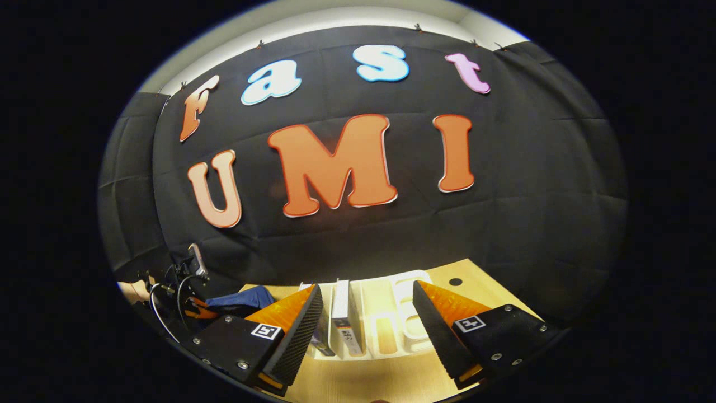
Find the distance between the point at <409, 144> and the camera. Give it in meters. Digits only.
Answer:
0.51
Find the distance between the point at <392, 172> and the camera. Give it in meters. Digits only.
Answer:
0.52
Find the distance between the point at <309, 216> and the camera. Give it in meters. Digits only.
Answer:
0.54
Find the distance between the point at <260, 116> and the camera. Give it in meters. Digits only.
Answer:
0.44
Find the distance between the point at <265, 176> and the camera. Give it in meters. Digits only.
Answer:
0.49
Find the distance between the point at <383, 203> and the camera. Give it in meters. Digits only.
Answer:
0.55
